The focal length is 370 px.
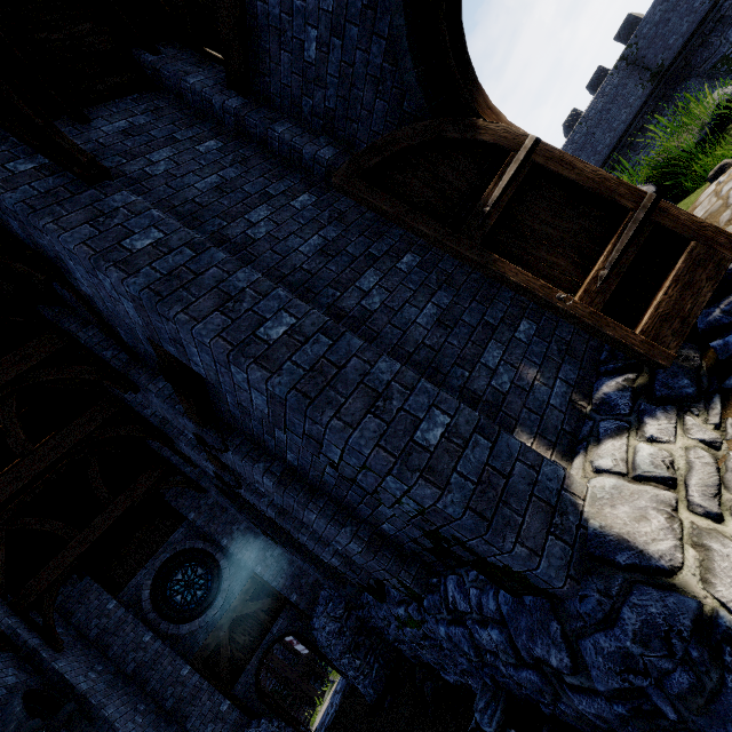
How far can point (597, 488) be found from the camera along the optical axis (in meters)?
2.78

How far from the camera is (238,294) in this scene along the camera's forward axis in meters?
3.11

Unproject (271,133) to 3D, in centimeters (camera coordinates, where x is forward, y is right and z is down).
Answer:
(468, -121, -298)

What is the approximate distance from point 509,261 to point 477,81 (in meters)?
2.09

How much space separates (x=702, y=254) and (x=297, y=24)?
15.6 feet

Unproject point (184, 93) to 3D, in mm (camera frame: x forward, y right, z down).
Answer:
(5008, -2480, -3732)

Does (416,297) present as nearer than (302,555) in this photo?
Yes

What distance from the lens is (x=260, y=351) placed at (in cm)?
285

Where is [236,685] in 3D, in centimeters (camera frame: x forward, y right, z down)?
(1076, -382, 940)

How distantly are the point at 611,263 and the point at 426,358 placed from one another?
182cm

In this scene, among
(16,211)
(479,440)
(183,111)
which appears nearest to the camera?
(479,440)

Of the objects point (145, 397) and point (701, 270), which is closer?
point (701, 270)

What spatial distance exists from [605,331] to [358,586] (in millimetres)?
6492

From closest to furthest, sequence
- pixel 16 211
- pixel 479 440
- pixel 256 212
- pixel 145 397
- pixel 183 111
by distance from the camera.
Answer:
pixel 479 440 < pixel 16 211 < pixel 256 212 < pixel 183 111 < pixel 145 397

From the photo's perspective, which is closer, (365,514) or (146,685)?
(365,514)

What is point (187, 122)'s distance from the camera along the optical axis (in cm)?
486

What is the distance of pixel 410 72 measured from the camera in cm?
357

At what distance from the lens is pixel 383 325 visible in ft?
11.9

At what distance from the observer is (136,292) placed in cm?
295

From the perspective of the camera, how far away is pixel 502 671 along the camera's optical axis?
11.4 feet

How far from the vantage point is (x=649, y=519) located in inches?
96.9

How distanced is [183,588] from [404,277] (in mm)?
13037

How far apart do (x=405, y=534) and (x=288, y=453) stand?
174cm
